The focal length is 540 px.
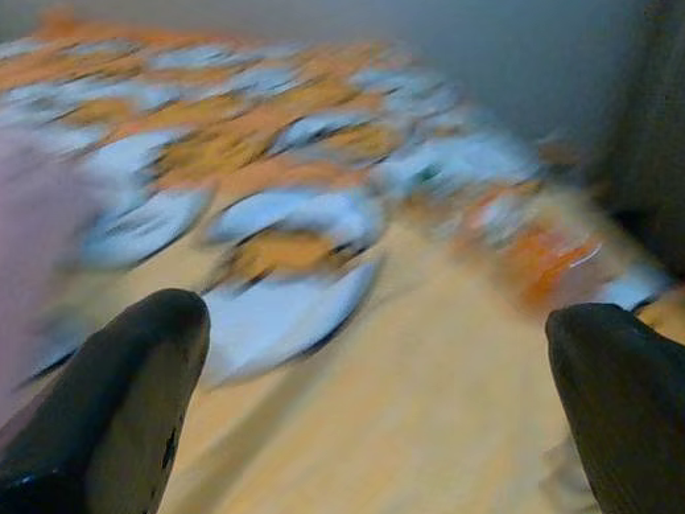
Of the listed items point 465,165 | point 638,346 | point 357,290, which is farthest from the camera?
point 465,165

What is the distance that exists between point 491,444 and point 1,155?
32.1 centimetres

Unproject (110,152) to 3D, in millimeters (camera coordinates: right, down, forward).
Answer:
(-244, -110, 559)

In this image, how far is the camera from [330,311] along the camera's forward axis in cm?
33.7

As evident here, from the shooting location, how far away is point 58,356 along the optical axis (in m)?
0.30

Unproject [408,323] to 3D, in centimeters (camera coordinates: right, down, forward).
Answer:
(4.1, 4.1, 33.2)

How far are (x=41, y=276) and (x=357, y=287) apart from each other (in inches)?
7.34

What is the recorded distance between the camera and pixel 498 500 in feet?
0.79

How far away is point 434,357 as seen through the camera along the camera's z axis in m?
0.31

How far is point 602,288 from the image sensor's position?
14.23 inches

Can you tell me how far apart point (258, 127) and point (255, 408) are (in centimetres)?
43.2

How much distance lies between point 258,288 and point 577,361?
0.28m

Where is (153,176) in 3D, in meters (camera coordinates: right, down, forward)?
(-0.179, -0.076, 0.505)

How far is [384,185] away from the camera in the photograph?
0.49m

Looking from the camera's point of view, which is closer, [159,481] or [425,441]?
[159,481]

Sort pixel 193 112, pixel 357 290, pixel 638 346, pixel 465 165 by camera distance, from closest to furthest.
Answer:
pixel 638 346, pixel 357 290, pixel 465 165, pixel 193 112

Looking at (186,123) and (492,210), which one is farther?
(186,123)

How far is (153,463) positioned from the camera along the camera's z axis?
0.08 m

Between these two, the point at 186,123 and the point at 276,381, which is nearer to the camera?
the point at 276,381

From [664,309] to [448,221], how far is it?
0.16 meters

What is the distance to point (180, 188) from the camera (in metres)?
0.48

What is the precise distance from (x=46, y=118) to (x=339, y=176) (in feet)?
1.35

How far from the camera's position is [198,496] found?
234mm
